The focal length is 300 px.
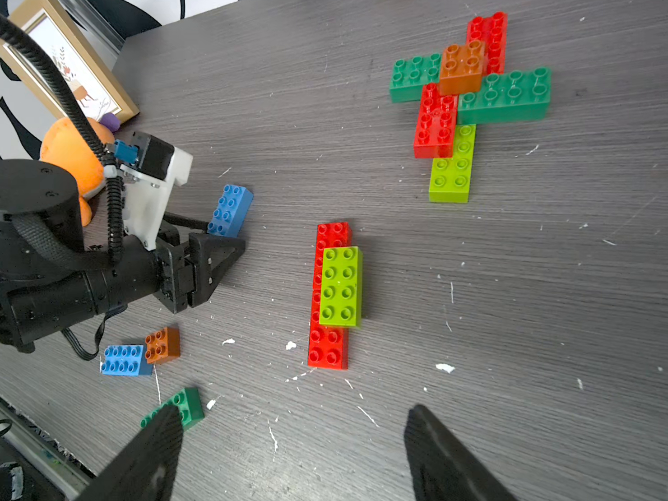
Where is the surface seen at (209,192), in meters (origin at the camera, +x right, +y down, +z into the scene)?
(-0.178, -0.077, 0.410)

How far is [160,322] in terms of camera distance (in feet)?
1.20

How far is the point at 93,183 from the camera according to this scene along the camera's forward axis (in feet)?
1.51

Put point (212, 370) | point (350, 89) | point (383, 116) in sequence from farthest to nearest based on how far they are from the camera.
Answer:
point (350, 89), point (383, 116), point (212, 370)

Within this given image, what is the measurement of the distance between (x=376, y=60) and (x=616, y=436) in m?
0.39

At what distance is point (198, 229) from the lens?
1.117 feet

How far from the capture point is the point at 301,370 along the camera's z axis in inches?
11.42

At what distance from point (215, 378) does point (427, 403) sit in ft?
0.70

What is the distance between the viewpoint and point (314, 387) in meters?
0.28

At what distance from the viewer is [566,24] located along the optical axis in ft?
1.03

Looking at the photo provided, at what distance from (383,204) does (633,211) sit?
18.1cm

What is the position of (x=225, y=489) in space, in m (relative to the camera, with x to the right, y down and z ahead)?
(-0.103, 0.210, 0.278)

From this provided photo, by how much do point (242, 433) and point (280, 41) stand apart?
50.0 centimetres

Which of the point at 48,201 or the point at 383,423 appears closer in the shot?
the point at 48,201

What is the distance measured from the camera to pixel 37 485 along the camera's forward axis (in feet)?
1.12

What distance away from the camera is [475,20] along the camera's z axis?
11.67 inches

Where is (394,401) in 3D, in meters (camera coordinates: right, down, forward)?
(0.047, 0.115, 0.258)

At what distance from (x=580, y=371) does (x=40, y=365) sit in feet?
2.16

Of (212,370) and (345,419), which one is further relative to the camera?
(212,370)

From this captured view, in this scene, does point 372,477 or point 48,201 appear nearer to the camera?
point 48,201

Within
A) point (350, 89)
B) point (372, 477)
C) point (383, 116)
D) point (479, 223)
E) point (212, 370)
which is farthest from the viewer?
point (350, 89)

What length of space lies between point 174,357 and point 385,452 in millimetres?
242

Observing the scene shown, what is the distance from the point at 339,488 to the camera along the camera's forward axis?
9.87 inches
